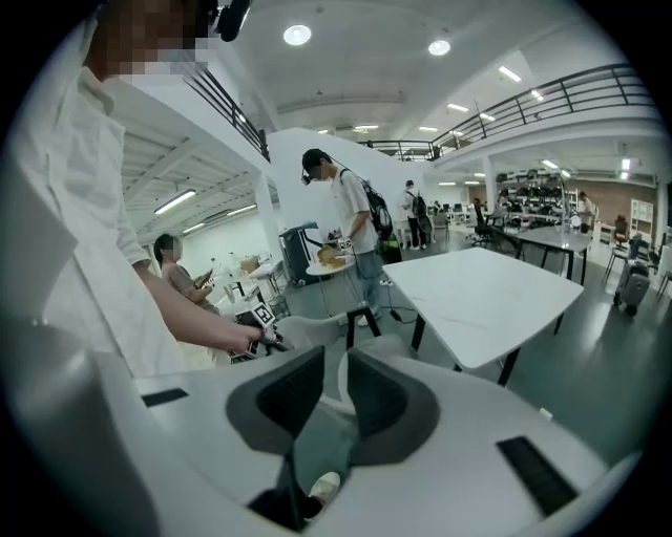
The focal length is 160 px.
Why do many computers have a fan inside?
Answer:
The fan moves air through the computer to keep its parts from overheating.
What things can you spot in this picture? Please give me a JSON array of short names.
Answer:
["people", "tables", "chairs", "backpacks", "cap", "suitcase", "ceiling lights", "railing", "shelves", "gripper jaws"]
Distance of the spot at pixel (290, 290) from the lens in feet? Number only.
Answer:
9.4
How far away from the viewer does the table at (483, 299) sit in feet? Number only.
Answer:
1.4
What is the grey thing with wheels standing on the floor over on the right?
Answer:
A suitcase
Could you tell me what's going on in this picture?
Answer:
A fisheye view from a gripper shows a bright, open workspace with white tables and chairs, where several people are standing around, some wearing backpacks and one holding a handheld device close to the camera.
Find the real distance, not the image one, between the table at (483, 299) and the spot at pixel (394, 133). (in feet) Number only.
Answer:
28.6
